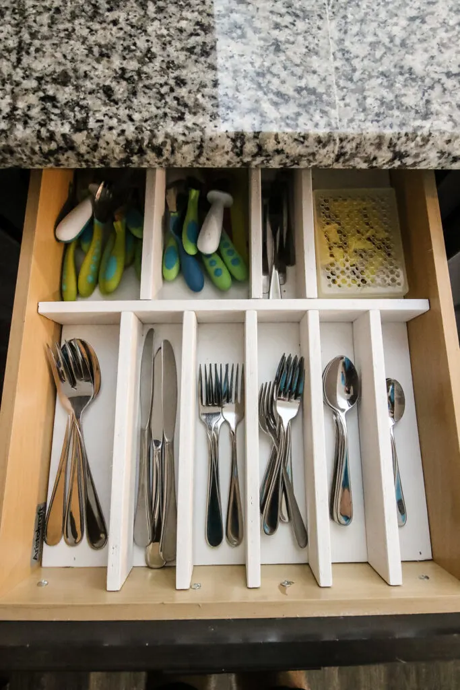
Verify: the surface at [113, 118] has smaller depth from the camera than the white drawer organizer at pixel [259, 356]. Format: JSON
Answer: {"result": true}
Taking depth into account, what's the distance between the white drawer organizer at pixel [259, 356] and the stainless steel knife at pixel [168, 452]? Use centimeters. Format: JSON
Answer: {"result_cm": 13.7}
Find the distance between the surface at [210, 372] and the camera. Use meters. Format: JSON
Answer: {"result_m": 0.566}
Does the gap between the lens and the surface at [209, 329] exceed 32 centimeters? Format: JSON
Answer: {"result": true}
